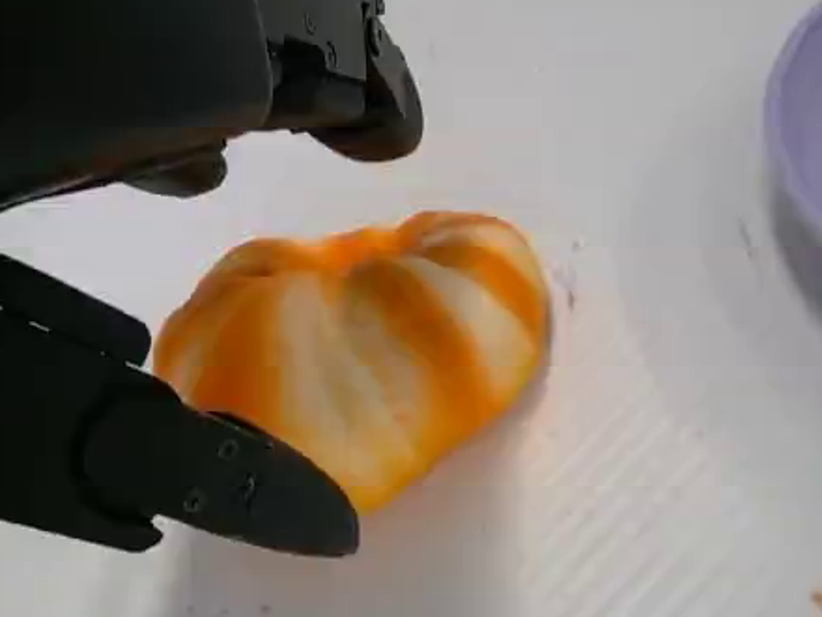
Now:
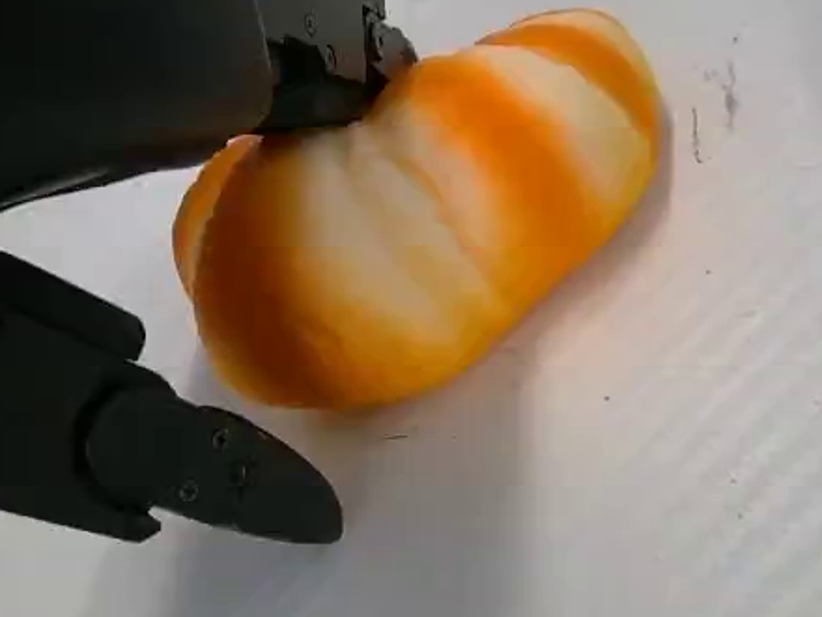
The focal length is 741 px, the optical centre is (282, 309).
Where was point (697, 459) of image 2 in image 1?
[545, 579]
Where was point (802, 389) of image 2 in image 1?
[612, 533]
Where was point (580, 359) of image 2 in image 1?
[466, 495]
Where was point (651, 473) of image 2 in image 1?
[515, 588]
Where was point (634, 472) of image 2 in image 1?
[503, 586]
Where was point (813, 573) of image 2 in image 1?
out of view
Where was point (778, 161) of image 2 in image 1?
[603, 355]
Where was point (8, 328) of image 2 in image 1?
on the gripper
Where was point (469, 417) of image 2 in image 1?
[384, 535]
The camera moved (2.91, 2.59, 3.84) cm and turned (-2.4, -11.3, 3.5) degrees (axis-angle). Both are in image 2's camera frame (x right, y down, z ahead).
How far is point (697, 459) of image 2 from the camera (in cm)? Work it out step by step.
In image 1: (545, 579)
Lens distortion: small
With the camera's turn undone = (545, 579) rotated by (2.4, 11.3, -3.5) degrees = (736, 546)
Parallax in y = 546 - 459 = 87 px
Pixels from centre = 546 - 309 = 237 px
Depth = (focal length * move down - pixels from centre * move ahead) / parallax = (741 * 2.59 - 237 * 3.84) / 87 = (1919.19 - 910.08) / 87 = 1009.11 / 87 = 11.6 cm
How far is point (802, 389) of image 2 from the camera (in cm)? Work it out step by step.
In image 1: (612, 533)
Lens distortion: too large to triangulate
Estimated depth ~ 10.7 cm
